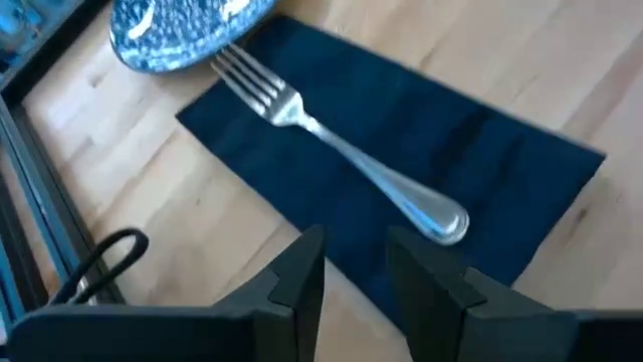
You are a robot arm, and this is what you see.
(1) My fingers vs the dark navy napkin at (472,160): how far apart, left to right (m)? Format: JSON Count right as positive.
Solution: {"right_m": 0.066}
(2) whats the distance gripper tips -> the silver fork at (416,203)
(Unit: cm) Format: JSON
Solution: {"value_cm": 7.3}
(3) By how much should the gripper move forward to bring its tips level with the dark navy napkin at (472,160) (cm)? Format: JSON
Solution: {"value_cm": 6.5}
